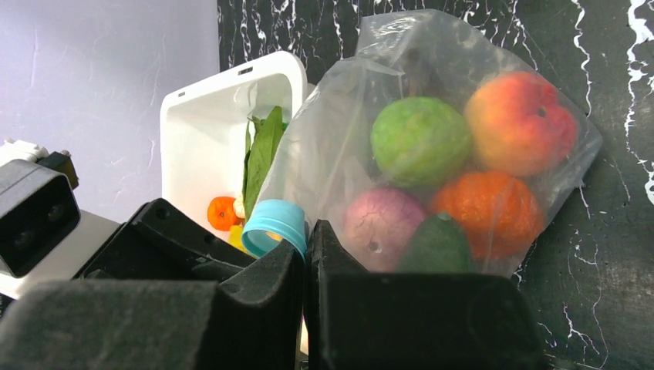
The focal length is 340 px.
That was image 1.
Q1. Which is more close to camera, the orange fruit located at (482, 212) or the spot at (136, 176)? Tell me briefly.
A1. Should be the orange fruit located at (482, 212).

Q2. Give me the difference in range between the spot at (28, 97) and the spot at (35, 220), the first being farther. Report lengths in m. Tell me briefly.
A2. About 0.407 m.

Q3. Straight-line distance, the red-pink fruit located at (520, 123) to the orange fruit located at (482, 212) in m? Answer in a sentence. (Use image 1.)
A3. It's about 0.069 m.

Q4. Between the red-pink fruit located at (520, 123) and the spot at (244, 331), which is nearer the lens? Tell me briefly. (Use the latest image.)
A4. The spot at (244, 331).

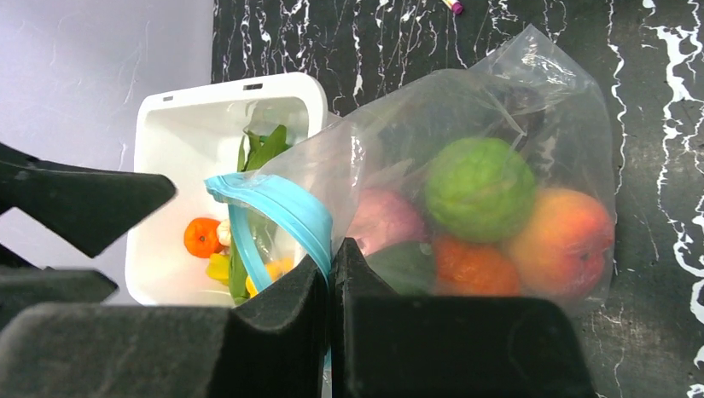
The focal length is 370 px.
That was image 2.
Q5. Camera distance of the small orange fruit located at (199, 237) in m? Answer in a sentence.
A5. It's roughly 0.627 m from the lens.

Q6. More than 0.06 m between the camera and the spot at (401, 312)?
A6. No

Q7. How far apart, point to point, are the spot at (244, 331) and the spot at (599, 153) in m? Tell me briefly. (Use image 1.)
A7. Straight line: 0.336 m.

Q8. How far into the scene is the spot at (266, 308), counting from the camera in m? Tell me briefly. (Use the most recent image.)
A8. Estimated at 0.078 m.

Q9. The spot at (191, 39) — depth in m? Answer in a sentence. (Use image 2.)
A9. The camera is 0.734 m from the spot at (191, 39).

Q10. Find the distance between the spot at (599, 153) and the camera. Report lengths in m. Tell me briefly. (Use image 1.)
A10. About 0.277 m from the camera.

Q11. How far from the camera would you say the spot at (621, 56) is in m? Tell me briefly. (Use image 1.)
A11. 0.265 m, roughly.

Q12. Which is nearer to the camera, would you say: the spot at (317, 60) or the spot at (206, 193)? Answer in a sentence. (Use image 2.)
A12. The spot at (317, 60) is in front.

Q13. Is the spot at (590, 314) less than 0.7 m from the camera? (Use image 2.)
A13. Yes

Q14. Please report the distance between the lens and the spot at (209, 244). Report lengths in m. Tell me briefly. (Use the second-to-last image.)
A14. 0.205 m.

